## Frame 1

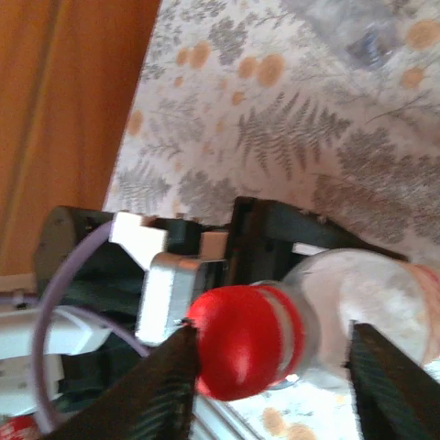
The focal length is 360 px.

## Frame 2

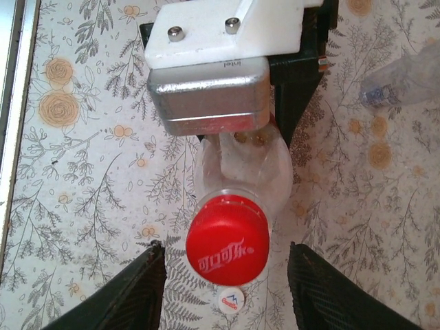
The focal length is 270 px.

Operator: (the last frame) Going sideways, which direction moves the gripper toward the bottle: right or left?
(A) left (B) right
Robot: B
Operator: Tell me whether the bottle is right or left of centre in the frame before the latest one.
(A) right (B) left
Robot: A
